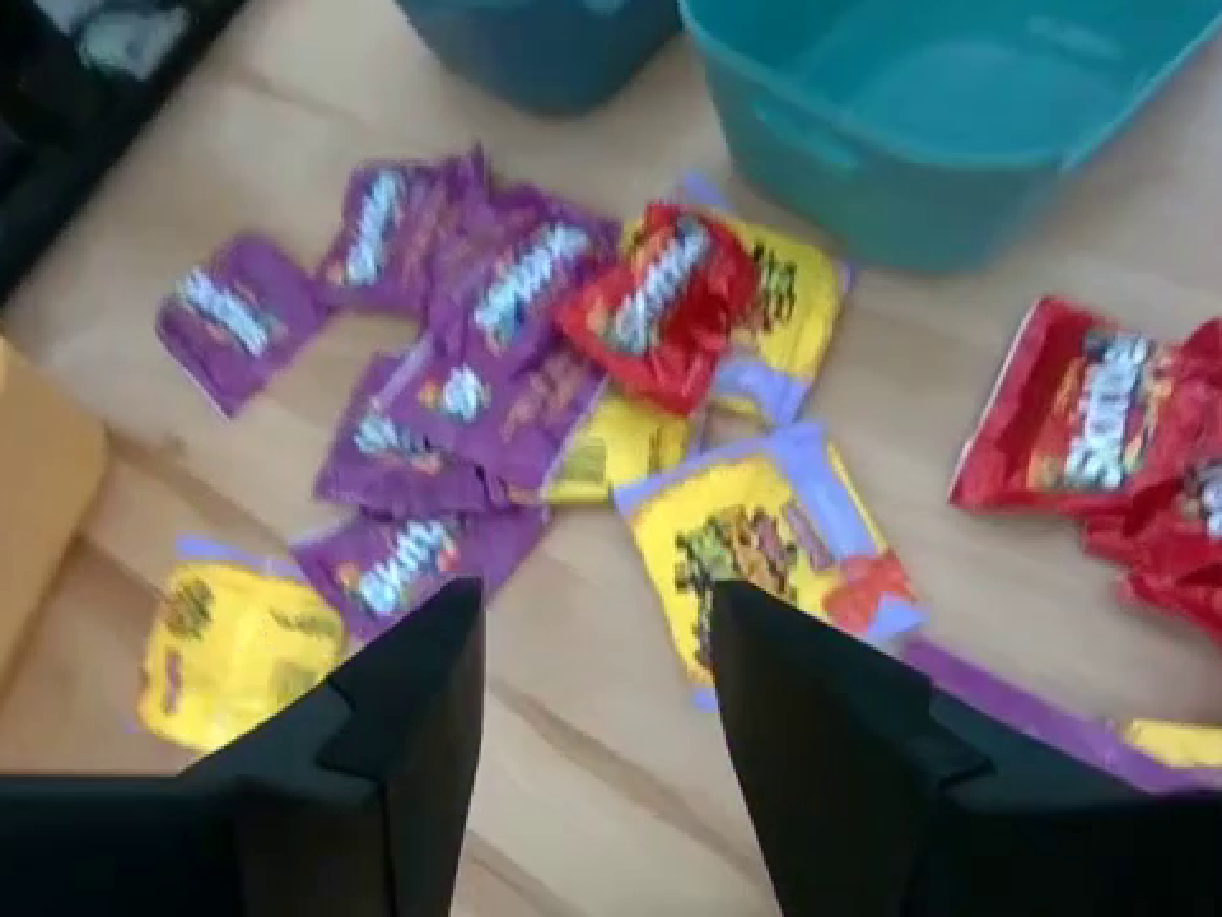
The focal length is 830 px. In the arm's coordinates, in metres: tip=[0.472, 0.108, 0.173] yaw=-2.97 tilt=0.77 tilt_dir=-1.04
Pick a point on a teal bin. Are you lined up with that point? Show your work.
Teal bin: pixel (915, 110)
Going straight down, the gripper lands at: (729, 701)
Offset right in the picture ≈ 0.090 m
Offset up in the picture ≈ 0.226 m
Picture right, in the arm's axes = (cos(yaw), sin(yaw)) = (cos(-2.97), sin(-2.97)) = (-0.985, -0.171)
Picture up, in the arm's axes = (-sin(yaw), cos(yaw)) = (0.171, -0.985)
Move = offset right * picture right + offset up * picture up = 0.090 * (-0.985, -0.171) + 0.226 * (0.171, -0.985) = (-0.050, -0.238) m
New position = tip + move = (0.472, 0.108) + (-0.050, -0.238) = (0.422, -0.130) m
Distance to move = sqrt((-0.050)^2 + (-0.238)^2) = 0.243 m
Lined up (within 0.02 m)? 0.243 >= 0.02, so no
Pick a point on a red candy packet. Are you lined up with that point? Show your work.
Red candy packet: pixel (1118, 406)
Going straight down, the gripper lands at: (729, 701)
Offset right in the picture ≈ 0.124 m
Offset up in the picture ≈ 0.084 m
Picture right, in the arm's axes = (cos(yaw), sin(yaw)) = (cos(-2.97), sin(-2.97)) = (-0.985, -0.171)
Picture up, in the arm's axes = (-sin(yaw), cos(yaw)) = (0.171, -0.985)
Move = offset right * picture right + offset up * picture up = 0.124 * (-0.985, -0.171) + 0.084 * (0.171, -0.985) = (-0.108, -0.104) m
New position = tip + move = (0.472, 0.108) + (-0.108, -0.104) = (0.364, 0.004) m
Distance to move = sqrt((-0.108)^2 + (-0.104)^2) = 0.150 m
Lined up (within 0.02 m)? 0.150 >= 0.02, so no
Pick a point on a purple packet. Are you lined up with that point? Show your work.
Purple packet: pixel (243, 314)
Going straight down, the gripper lands at: (729, 701)
Offset right in the picture ≈ -0.204 m
Offset up in the picture ≈ 0.173 m
Picture right, in the arm's axes = (cos(yaw), sin(yaw)) = (cos(-2.97), sin(-2.97)) = (-0.985, -0.171)
Picture up, in the arm's axes = (-sin(yaw), cos(yaw)) = (0.171, -0.985)
Move = offset right * picture right + offset up * picture up = -0.204 * (-0.985, -0.171) + 0.173 * (0.171, -0.985) = (0.231, -0.136) m
New position = tip + move = (0.472, 0.108) + (0.231, -0.136) = (0.703, -0.028) m
Distance to move = sqrt(0.231^2 + (-0.136)^2) = 0.268 m
Lined up (within 0.02 m)? 0.268 >= 0.02, so no
